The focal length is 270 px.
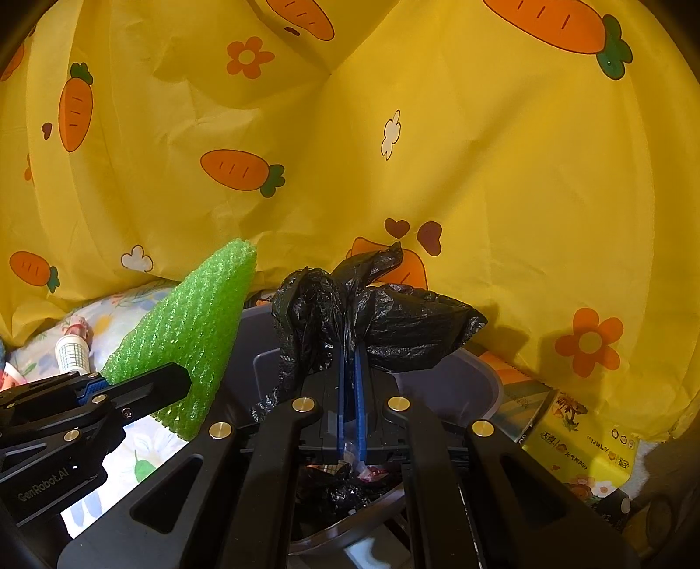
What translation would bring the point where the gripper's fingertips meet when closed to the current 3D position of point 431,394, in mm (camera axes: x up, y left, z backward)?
(-78, -88, -133)

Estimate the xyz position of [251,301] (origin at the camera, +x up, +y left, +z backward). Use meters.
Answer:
(-0.033, 0.217, -0.581)

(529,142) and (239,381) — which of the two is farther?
(239,381)

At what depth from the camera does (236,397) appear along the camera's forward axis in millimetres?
295

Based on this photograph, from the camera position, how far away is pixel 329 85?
39.4 centimetres

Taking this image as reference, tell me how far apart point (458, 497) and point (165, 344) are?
0.428 feet

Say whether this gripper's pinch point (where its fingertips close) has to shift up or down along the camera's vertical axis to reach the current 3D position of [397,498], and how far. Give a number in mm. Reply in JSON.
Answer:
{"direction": "down", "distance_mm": 78}

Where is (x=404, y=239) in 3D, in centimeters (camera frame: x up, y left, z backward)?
(6.8, -8.2, -37.9)

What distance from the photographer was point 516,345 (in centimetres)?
28.2

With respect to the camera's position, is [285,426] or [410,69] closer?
[285,426]

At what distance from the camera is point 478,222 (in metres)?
0.285

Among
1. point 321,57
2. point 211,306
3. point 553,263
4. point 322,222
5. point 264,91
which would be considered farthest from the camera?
point 322,222

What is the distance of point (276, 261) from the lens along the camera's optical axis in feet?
1.814

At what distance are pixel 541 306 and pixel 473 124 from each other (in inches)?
8.32

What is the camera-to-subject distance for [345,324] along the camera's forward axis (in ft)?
0.391

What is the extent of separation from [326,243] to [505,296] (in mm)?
369

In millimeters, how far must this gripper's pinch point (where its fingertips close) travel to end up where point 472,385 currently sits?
152

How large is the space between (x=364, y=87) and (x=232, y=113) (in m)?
0.239

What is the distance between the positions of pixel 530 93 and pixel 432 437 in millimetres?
289

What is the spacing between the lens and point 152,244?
39.1cm

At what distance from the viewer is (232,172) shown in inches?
17.40

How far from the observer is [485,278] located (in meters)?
0.302

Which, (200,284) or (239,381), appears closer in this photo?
(200,284)

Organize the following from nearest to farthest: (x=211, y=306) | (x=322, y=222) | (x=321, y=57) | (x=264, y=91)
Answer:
(x=211, y=306) < (x=321, y=57) < (x=264, y=91) < (x=322, y=222)

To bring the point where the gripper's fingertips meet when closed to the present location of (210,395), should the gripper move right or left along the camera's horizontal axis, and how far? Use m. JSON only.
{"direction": "left", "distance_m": 0.074}

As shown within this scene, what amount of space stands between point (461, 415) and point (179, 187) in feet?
1.834

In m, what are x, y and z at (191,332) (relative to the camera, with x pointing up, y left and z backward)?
(-0.023, 0.078, -0.117)
